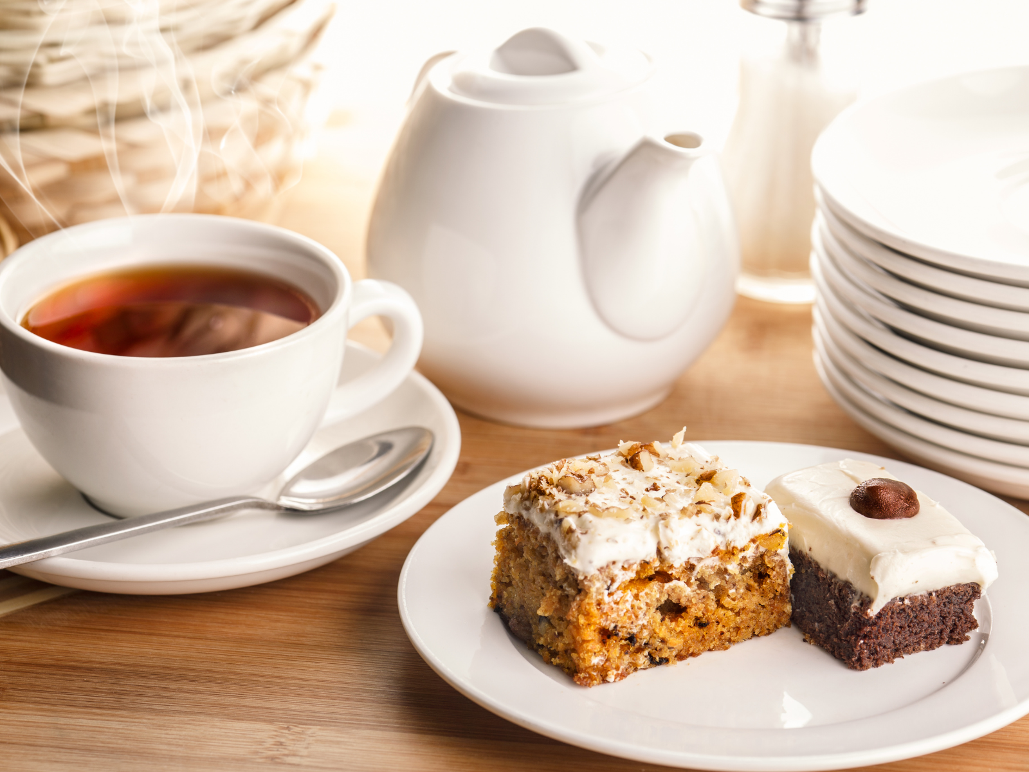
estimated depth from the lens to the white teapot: 52.5 centimetres
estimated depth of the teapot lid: 54.2 centimetres
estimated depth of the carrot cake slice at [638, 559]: 42.8 centimetres
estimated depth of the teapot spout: 52.2 centimetres
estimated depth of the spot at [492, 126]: 52.6 centimetres
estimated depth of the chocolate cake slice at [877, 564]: 43.2 centimetres
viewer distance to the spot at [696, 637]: 44.5 centimetres
